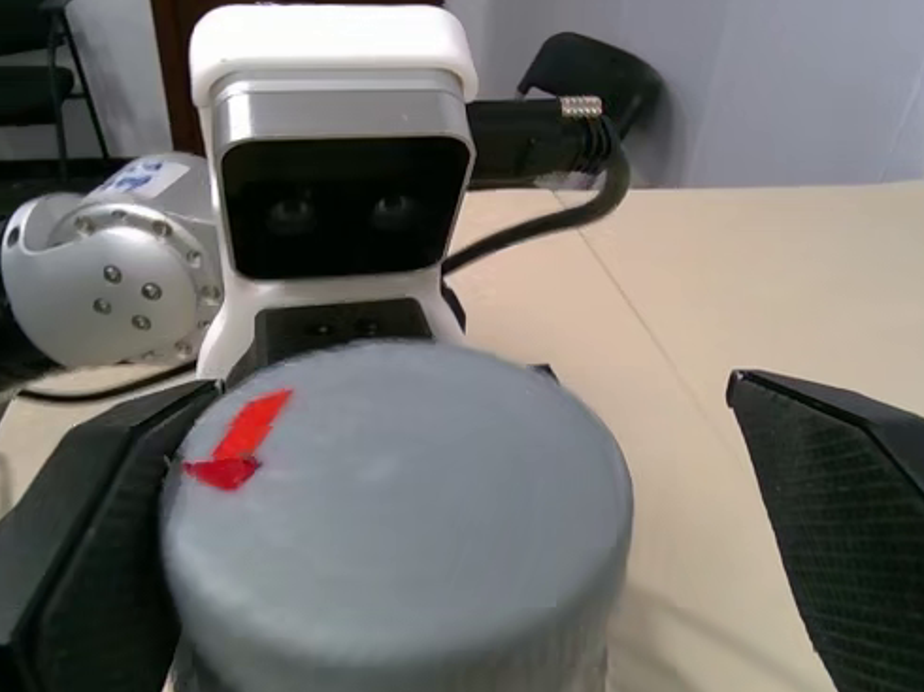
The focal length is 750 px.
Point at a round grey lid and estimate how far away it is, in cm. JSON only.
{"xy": [429, 523], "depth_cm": 7.0}
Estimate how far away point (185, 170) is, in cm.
24.1
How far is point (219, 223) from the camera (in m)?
0.139
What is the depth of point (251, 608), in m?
0.065
